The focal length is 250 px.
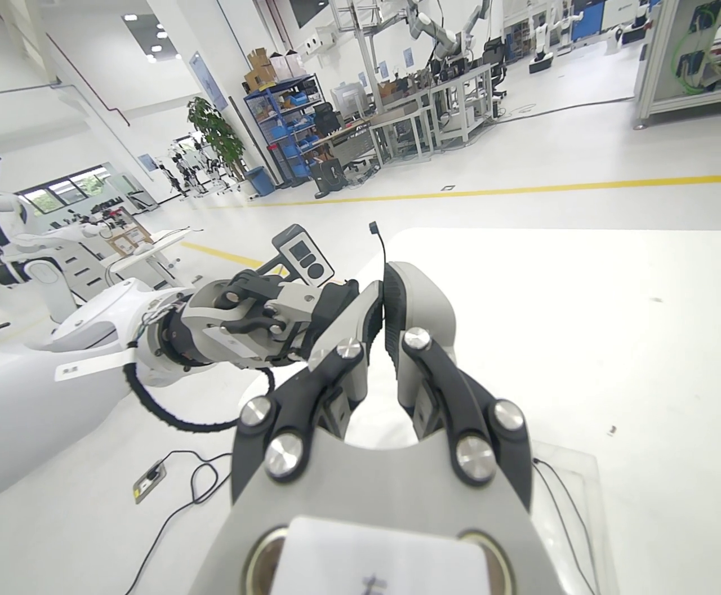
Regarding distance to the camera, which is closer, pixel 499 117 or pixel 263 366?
pixel 263 366

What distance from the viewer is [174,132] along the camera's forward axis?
555.0 cm

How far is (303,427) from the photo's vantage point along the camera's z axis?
0.208 feet

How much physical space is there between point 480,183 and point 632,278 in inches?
93.25

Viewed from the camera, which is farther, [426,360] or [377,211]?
[377,211]

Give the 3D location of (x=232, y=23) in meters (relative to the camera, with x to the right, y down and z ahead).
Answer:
(-2.388, -4.079, 4.012)

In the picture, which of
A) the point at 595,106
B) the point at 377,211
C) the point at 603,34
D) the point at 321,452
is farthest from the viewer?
the point at 603,34

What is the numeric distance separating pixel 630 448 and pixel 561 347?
116mm

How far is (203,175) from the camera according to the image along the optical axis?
5795 mm

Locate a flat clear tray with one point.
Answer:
[585, 480]

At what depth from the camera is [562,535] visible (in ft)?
0.68

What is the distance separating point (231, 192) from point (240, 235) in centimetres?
282.4

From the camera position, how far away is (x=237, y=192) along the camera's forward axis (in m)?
5.63

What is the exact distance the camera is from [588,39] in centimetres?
450.3

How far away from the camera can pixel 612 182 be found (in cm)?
177.6

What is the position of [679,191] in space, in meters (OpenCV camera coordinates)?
(1.776, -0.521, 1.496)

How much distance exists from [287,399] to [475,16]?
16.664 ft

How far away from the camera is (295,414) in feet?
0.22

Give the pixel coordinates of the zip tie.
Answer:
[374,229]
